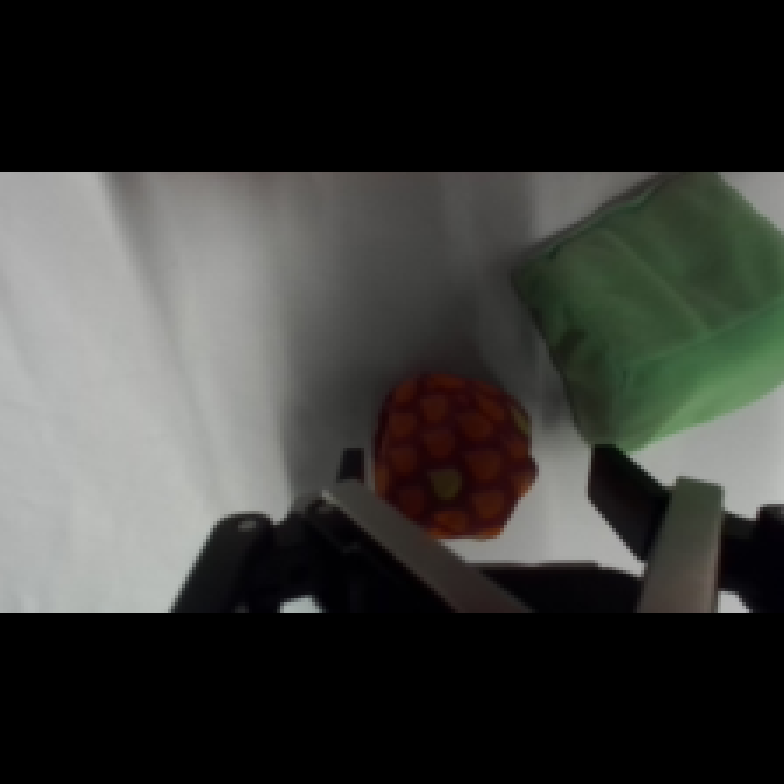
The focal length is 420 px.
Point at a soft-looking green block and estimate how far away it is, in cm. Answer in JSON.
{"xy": [659, 313], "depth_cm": 14.8}
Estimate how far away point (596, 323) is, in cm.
15.4
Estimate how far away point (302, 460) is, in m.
0.20
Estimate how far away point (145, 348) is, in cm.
17.8
